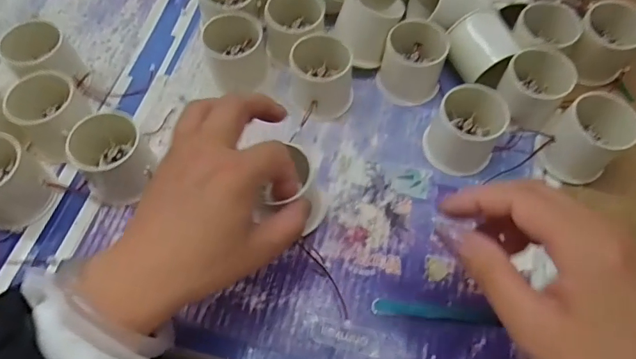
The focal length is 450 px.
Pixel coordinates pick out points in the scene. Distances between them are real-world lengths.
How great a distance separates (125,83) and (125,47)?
0.045 m

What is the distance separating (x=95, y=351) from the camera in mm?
207

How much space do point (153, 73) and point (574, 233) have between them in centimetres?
35.6

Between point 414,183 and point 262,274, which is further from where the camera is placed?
point 414,183

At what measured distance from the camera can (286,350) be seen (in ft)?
0.984

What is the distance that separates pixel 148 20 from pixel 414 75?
267 millimetres

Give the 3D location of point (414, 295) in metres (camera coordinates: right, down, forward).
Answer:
(0.069, 0.083, 0.319)

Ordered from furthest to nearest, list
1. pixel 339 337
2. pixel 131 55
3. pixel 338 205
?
pixel 131 55 > pixel 338 205 > pixel 339 337

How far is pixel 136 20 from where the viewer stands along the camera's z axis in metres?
0.444

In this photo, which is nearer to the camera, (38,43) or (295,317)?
(295,317)

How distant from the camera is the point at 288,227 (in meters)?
0.275

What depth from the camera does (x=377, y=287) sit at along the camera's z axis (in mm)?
322

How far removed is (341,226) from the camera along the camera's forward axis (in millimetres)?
343

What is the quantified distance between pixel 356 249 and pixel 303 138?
4.16 inches

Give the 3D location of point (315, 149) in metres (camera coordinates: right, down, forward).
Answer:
(-0.002, -0.026, 0.377)

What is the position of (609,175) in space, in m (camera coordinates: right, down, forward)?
(0.239, -0.003, 0.368)

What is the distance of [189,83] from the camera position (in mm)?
413

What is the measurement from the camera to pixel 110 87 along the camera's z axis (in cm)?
40.8

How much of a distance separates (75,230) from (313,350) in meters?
0.201

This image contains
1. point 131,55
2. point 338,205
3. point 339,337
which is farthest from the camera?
point 131,55

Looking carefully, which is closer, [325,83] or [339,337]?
[339,337]

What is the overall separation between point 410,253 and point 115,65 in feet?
1.038

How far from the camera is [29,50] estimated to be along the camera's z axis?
36.6cm
